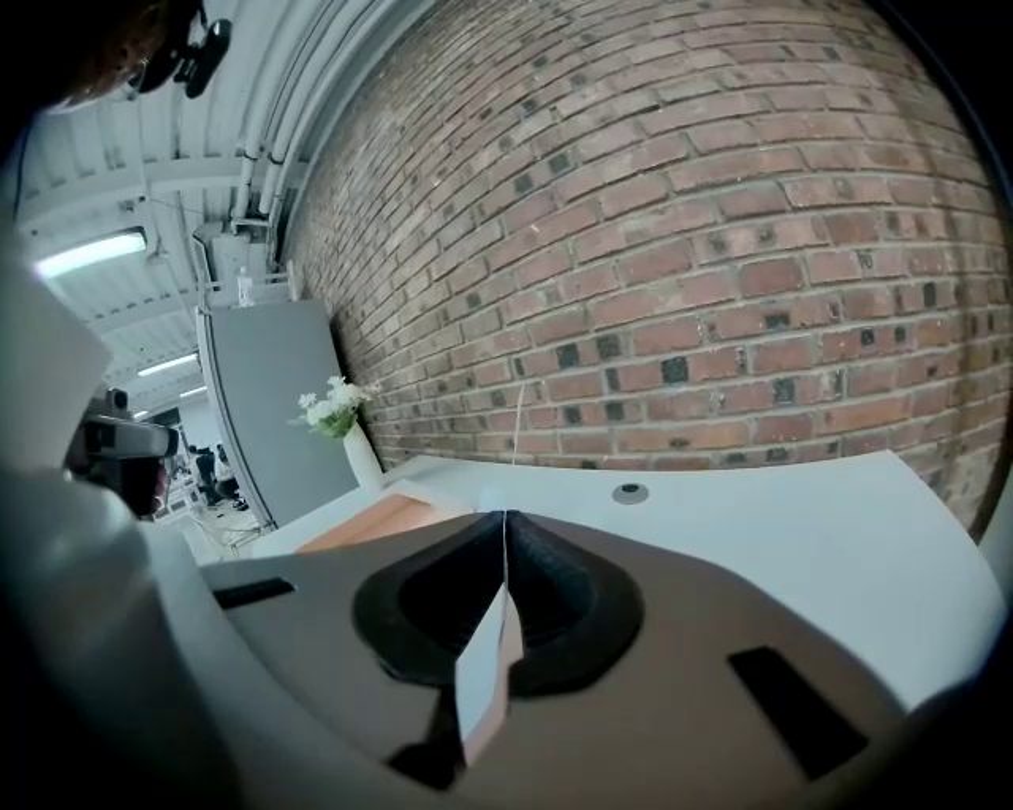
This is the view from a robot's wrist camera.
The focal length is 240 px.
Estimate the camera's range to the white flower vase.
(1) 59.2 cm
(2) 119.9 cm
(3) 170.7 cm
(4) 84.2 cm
1
